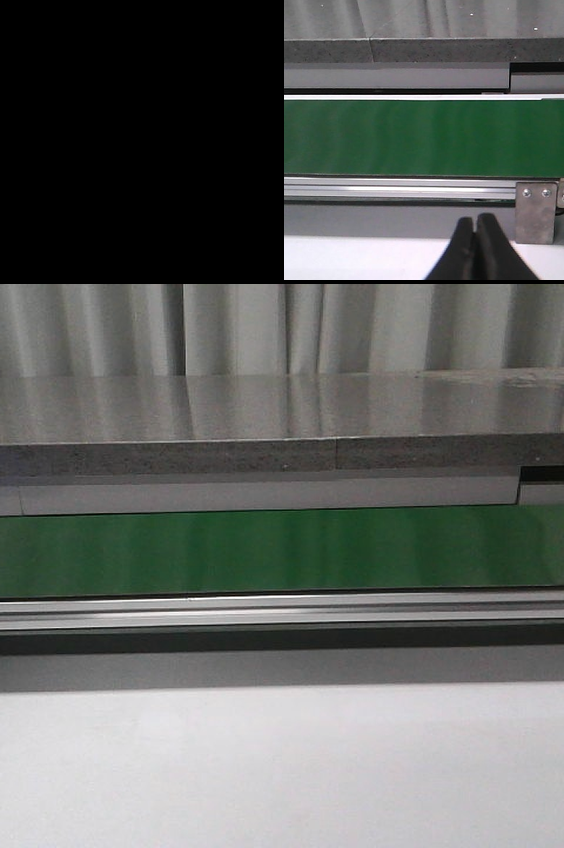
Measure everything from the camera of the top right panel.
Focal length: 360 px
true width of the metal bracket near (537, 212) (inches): 1.3
